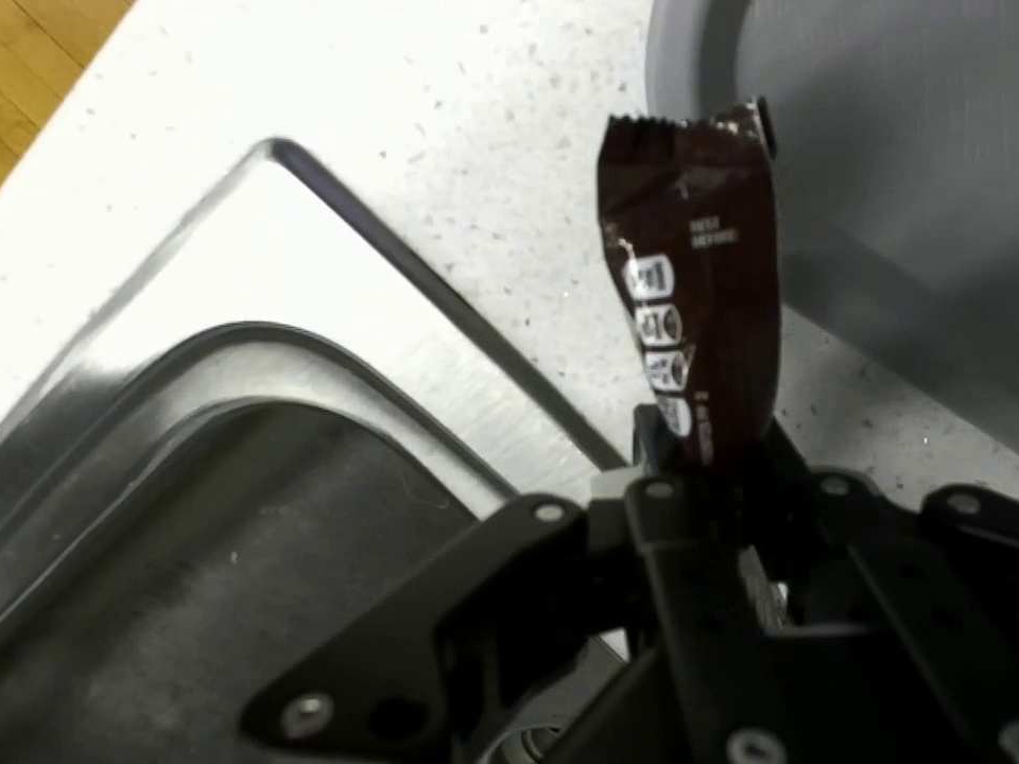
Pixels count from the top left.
real length of the brown sachet = 0.06 m
the brown sachet range from camera = 0.12 m
